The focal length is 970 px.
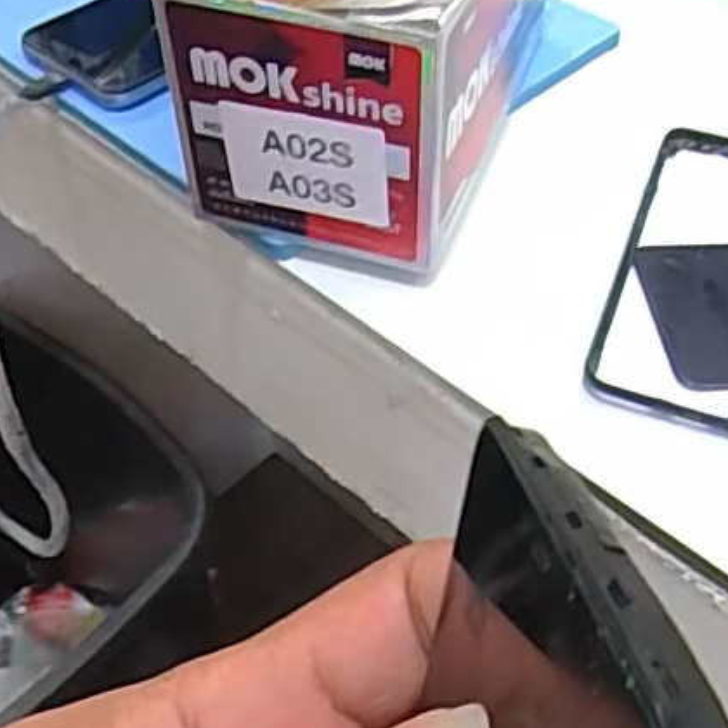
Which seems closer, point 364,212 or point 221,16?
point 221,16

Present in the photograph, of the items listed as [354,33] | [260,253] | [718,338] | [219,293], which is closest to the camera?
[354,33]

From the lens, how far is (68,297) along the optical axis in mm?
814

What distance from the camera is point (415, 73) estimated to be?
29.0 cm

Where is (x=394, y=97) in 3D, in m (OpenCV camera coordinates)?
(0.009, -0.081, 0.297)

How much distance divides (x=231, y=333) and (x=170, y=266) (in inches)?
1.69

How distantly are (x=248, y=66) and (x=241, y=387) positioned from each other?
0.182 metres

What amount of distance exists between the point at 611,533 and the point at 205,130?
19.1 cm

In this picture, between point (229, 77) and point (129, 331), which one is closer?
point (229, 77)

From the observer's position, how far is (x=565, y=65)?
17.33 inches

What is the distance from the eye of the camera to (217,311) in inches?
17.09

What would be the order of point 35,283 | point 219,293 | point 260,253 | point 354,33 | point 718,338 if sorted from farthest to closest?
point 35,283 > point 219,293 > point 260,253 > point 718,338 > point 354,33

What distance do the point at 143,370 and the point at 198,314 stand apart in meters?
0.417

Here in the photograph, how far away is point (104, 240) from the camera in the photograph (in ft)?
1.609

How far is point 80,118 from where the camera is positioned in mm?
426

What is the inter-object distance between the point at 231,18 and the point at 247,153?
0.050 metres

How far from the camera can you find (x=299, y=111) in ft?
1.037

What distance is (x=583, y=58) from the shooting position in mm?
448

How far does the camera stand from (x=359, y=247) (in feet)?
1.147

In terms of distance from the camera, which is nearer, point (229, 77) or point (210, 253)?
point (229, 77)

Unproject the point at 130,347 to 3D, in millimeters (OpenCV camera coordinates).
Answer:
(-201, -14, 846)

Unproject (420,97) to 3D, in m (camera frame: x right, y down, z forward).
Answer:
(0.017, -0.081, 0.294)

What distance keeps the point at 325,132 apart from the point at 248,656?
21.1 cm
